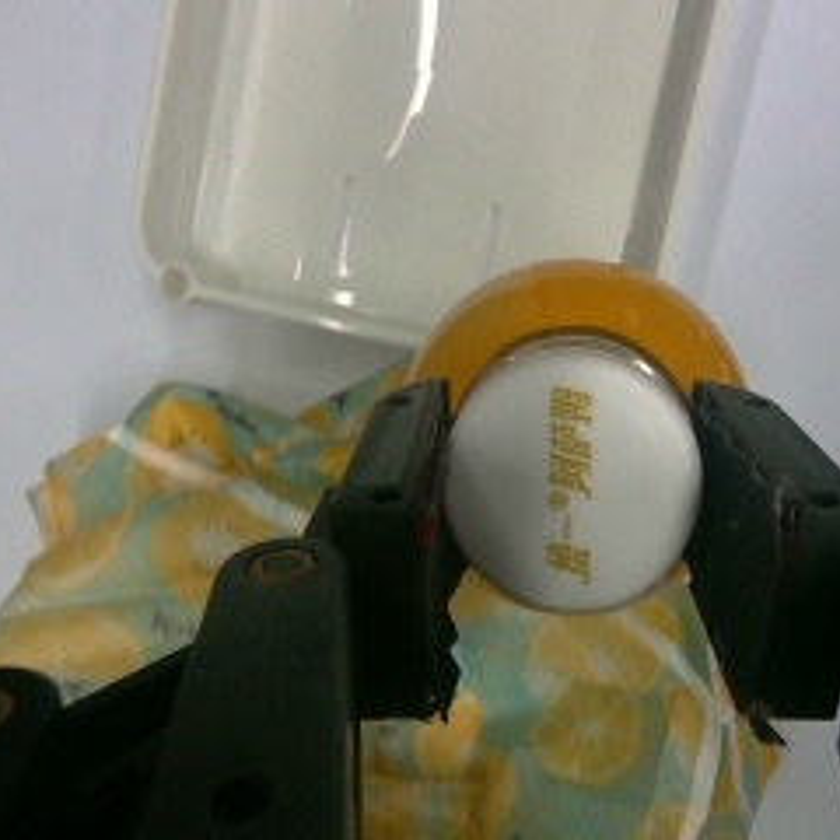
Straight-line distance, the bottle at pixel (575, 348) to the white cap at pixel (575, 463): 1.4 cm.
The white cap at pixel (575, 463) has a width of 3.0 cm.
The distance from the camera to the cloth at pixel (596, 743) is 29.5 cm.
